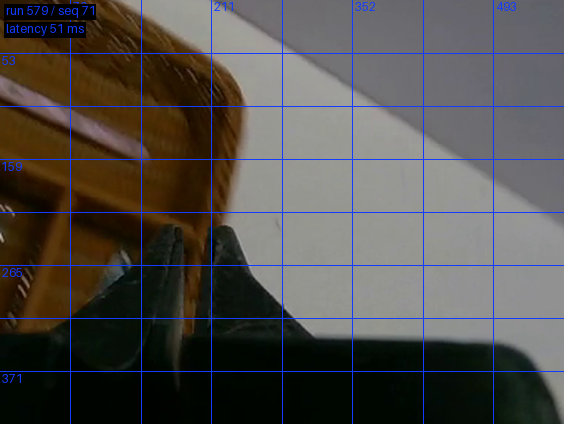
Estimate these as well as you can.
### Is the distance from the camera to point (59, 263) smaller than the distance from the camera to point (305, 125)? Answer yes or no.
Yes.

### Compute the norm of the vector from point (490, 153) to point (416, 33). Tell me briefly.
They're about 0.212 m apart.

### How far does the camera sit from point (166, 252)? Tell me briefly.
I'd estimate 0.119 m.

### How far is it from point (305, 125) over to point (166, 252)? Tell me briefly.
0.432 m

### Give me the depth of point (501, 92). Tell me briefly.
Estimated at 0.563 m.

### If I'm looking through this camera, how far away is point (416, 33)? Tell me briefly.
It's 0.506 m away.

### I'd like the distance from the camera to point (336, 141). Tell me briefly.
That's 0.560 m.

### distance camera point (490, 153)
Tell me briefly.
Approximately 0.662 m.

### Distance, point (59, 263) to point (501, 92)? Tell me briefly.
It comes to 0.426 m.

